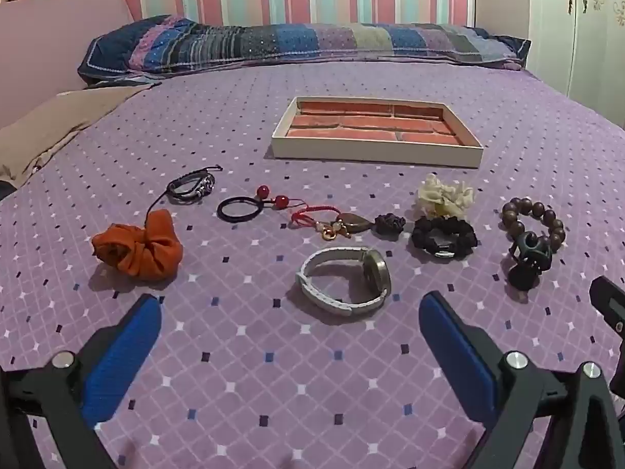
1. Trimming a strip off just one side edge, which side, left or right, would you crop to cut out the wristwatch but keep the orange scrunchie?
right
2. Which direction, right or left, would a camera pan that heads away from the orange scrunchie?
right
